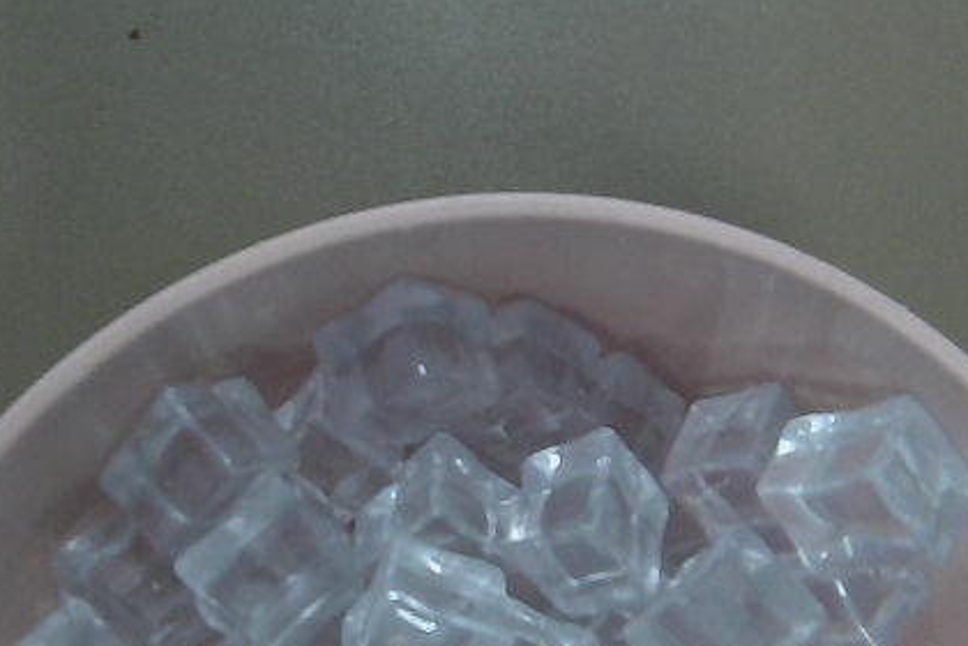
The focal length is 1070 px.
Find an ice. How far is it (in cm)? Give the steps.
Pixel: (268, 575)
Edges: (217, 629), (332, 513)
Size in pixels = sqrt((332 - 217)**2 + (629 - 513)**2) = 163 px
True size ~ 2.8 cm
Distance = focal length * true size / size in pixels = 1070 * 2.8 / 163 = 18.4 cm
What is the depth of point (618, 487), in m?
0.19
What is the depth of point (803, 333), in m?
0.17
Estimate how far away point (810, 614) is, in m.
0.18
